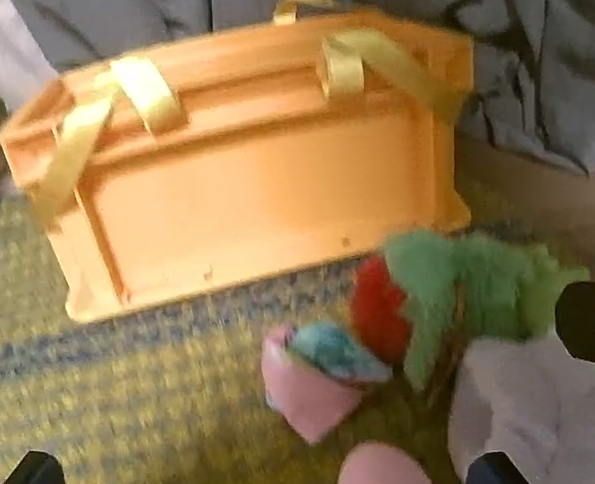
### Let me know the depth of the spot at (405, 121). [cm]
31.1 centimeters

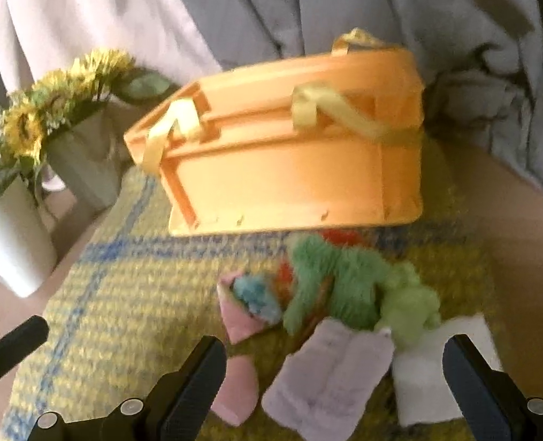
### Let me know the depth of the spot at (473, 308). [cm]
21.8 centimeters

